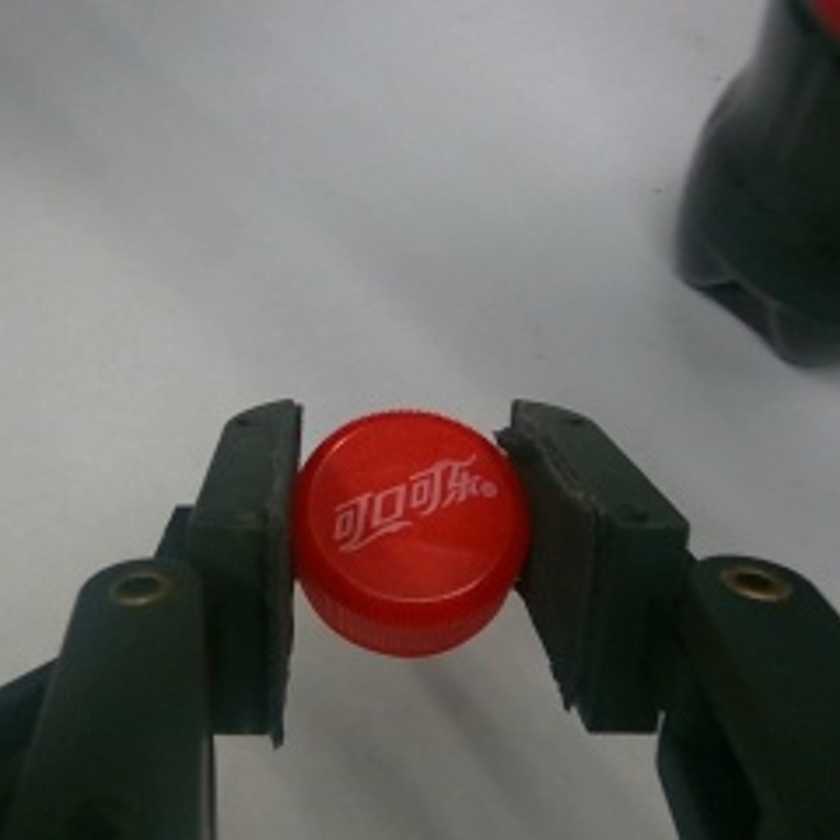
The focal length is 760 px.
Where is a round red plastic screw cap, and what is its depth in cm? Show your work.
Location: (407, 533)
Edges: (413, 411), (413, 656)
Size in pixels = 656 - 411 = 245 px
Real size ≈ 2.9 cm
Depth = focal length · real size / size in pixels = 760 · 2.9 / 245 = 9.0 cm
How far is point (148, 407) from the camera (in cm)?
15.8
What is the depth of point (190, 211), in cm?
17.9
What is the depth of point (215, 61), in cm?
19.9
